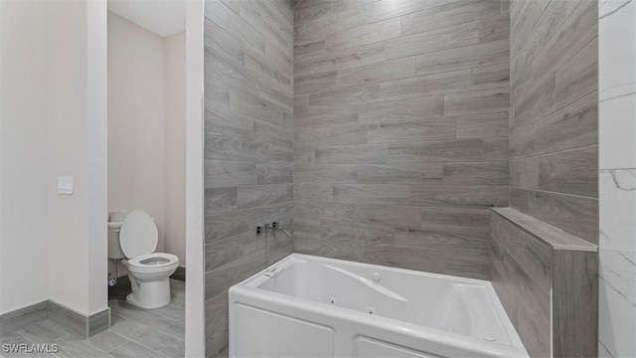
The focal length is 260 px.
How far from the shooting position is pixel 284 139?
7.45ft

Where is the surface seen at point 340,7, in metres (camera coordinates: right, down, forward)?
(0.19, -1.46, 2.21)

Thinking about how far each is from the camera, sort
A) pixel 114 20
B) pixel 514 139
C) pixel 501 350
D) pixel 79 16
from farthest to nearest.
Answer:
pixel 114 20 → pixel 79 16 → pixel 514 139 → pixel 501 350

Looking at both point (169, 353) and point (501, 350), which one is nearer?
point (501, 350)

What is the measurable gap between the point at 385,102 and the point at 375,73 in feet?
0.86

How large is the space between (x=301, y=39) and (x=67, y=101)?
200 cm

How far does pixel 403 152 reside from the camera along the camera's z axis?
200cm

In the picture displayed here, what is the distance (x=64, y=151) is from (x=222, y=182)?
1.54 metres

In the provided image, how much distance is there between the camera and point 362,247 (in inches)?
84.7

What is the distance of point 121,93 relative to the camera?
280cm

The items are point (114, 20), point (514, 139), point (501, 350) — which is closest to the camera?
point (501, 350)

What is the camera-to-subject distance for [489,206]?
5.90ft

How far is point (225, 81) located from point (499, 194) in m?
1.99

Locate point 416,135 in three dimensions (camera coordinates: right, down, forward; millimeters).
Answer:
(748, -327, 1961)

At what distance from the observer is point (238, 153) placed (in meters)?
1.76

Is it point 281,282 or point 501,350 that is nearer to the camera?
point 501,350

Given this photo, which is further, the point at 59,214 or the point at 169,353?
the point at 59,214

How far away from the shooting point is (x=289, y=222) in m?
2.36

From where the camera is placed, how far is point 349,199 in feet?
7.20

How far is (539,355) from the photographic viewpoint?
973 mm

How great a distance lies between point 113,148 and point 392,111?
9.34 ft

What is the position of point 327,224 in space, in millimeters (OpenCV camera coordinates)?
(83, 398, 2279)

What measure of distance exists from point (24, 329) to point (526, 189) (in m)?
3.63
